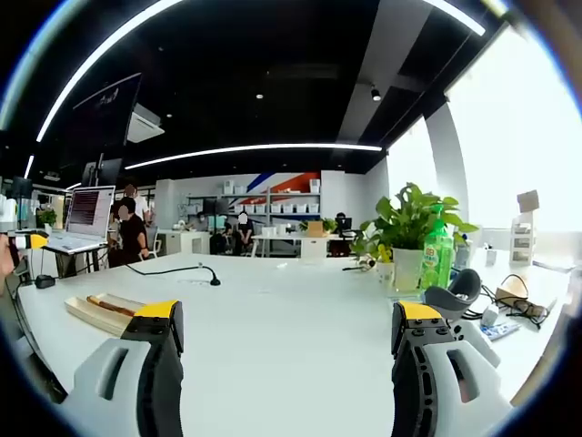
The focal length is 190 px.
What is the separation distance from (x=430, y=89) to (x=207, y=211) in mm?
4480

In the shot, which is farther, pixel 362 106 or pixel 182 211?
pixel 182 211

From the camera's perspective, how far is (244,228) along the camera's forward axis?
4.469 m

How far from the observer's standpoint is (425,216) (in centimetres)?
49.7

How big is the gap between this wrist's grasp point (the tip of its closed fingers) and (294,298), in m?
0.423

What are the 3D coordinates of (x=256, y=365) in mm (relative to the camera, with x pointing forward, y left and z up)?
(220, 47, -220)

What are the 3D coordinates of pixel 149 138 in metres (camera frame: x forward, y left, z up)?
(3.089, 2.983, 1.682)

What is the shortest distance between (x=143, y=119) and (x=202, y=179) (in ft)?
9.842

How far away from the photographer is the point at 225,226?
418.6cm

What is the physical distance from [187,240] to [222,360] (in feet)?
11.475

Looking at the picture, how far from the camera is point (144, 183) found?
180.80 inches

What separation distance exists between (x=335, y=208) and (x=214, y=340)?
4749 mm

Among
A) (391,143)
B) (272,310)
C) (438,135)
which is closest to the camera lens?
(272,310)

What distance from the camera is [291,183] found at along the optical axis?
198.50 inches

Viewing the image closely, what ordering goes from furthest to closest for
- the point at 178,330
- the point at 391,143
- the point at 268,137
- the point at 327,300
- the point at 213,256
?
the point at 268,137 → the point at 391,143 → the point at 213,256 → the point at 327,300 → the point at 178,330

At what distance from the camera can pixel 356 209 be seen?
4.792 metres

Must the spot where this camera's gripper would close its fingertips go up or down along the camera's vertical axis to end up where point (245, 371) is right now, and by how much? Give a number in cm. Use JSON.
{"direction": "down", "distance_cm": 16.4}

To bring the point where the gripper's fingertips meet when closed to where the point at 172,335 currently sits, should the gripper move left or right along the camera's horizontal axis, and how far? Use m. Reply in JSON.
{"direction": "left", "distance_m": 0.069}

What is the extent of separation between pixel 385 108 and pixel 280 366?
10.797 ft

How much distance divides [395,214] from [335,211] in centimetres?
427.6

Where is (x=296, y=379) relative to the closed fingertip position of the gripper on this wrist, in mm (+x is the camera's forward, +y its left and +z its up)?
(64, 1, -164)

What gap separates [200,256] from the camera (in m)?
1.101

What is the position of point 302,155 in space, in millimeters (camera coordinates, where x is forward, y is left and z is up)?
(4785, -360, 1597)

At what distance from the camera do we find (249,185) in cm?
509.7

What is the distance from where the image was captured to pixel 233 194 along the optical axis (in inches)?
195.32

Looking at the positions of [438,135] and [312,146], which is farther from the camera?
[312,146]
